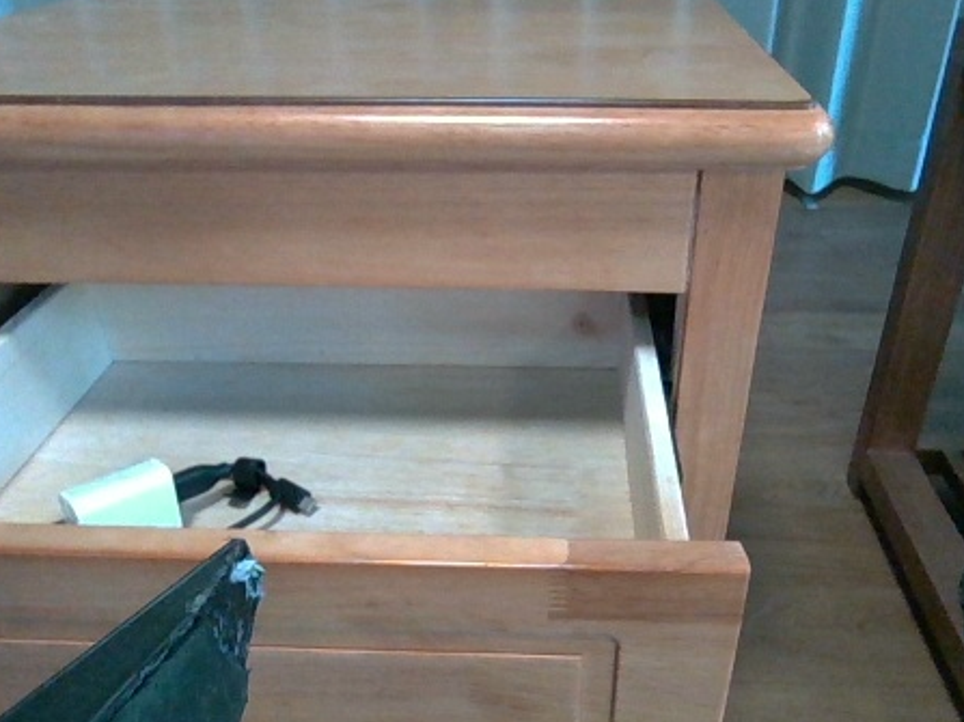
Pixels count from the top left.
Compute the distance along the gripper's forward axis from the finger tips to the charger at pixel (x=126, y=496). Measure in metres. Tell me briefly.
0.236 m in the pointing direction.
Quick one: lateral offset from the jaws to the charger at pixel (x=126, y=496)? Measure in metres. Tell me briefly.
0.192 m left, approximately.
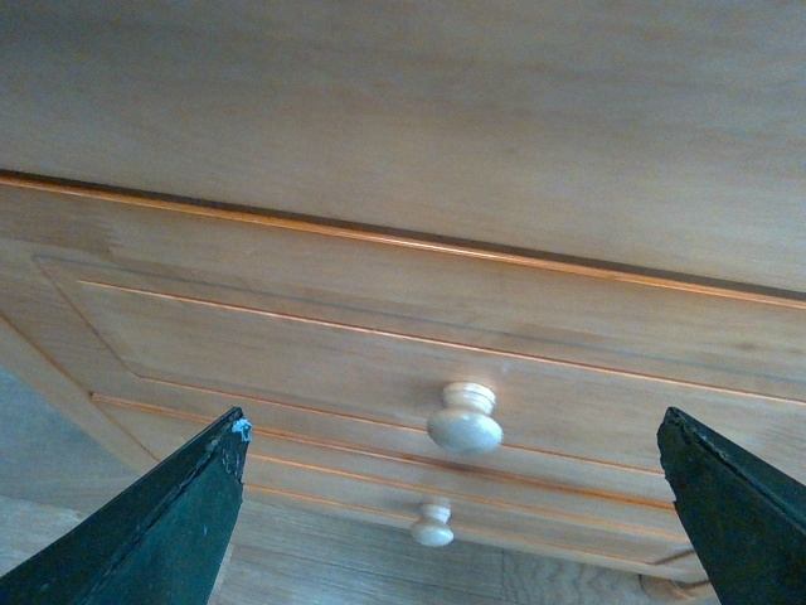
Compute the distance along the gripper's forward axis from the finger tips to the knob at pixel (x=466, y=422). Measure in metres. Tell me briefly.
0.044 m in the pointing direction.
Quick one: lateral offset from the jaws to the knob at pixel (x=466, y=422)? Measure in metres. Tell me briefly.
0.012 m right, approximately.
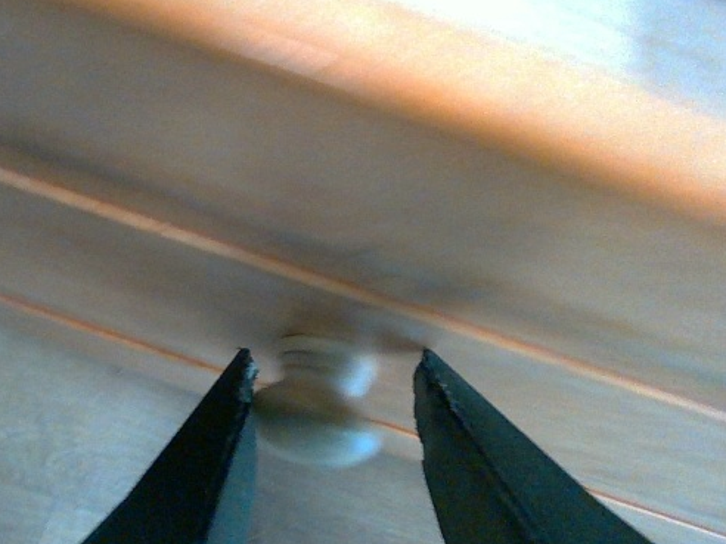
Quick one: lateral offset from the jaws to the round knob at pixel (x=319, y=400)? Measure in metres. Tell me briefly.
0.002 m left, approximately.
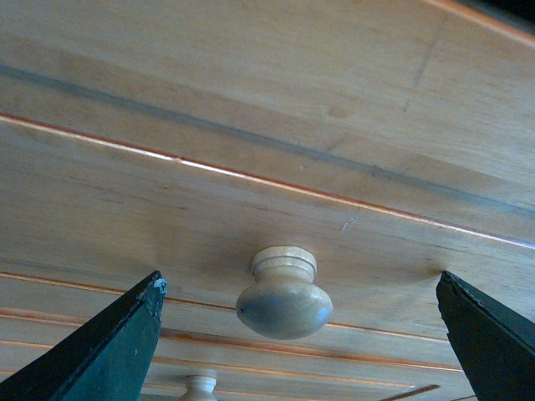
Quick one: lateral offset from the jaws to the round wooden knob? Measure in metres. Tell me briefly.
0.004 m left, approximately.
